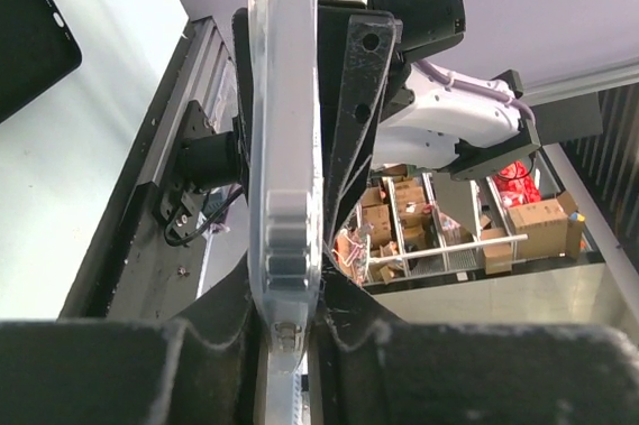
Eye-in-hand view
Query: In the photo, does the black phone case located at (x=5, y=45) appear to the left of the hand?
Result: Yes
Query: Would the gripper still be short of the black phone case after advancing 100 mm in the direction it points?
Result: Yes
